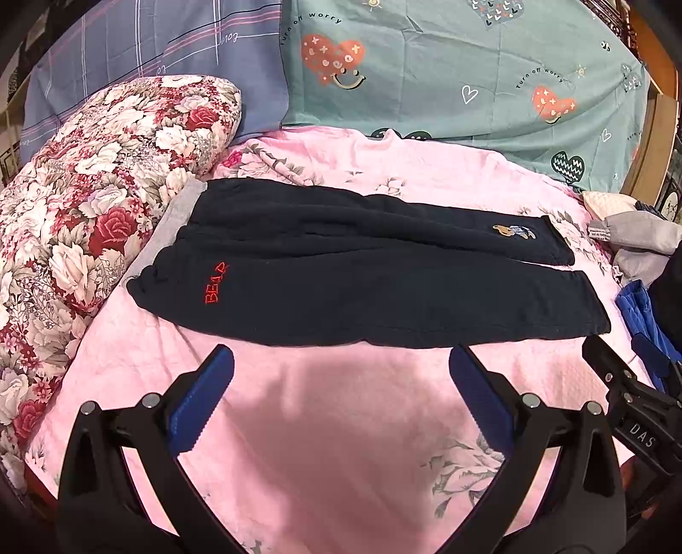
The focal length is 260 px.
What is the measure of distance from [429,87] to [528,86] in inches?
11.25

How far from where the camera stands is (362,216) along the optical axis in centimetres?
31.8

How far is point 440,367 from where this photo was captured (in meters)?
0.223

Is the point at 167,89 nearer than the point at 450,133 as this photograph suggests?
Yes

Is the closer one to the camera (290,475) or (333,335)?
(290,475)

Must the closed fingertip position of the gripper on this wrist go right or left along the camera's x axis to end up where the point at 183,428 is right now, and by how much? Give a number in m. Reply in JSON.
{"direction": "left", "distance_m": 0.050}

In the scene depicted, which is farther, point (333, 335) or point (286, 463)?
point (333, 335)

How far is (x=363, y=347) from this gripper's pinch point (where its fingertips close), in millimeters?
115

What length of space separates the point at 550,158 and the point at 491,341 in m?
0.706

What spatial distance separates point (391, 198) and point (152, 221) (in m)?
0.368

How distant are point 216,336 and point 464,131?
0.671 meters

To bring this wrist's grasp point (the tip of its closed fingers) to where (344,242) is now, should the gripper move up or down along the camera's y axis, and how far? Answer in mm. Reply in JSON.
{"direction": "up", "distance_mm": 69}

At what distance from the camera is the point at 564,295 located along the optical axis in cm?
28.1

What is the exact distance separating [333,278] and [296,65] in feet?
1.869

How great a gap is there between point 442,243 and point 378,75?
1.476ft

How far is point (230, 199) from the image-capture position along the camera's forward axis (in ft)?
1.126

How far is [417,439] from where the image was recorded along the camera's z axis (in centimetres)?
17.2

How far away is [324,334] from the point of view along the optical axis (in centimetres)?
23.5

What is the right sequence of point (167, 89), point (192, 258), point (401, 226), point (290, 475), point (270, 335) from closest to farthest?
point (290, 475), point (270, 335), point (192, 258), point (401, 226), point (167, 89)

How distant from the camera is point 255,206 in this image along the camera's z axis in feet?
1.059

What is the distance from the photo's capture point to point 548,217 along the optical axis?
39.4 centimetres

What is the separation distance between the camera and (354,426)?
0.600 feet

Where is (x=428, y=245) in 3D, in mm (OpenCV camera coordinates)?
(114, -33, 326)

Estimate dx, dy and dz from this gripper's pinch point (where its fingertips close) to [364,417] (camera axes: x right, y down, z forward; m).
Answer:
(0.020, 0.084, 0.058)

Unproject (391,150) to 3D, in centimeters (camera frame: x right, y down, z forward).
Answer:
(11.0, -26.2, 51.9)

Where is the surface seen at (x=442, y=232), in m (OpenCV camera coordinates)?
(0.134, -0.052, 0.326)

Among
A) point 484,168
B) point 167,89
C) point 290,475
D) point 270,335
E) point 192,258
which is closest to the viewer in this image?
point 290,475
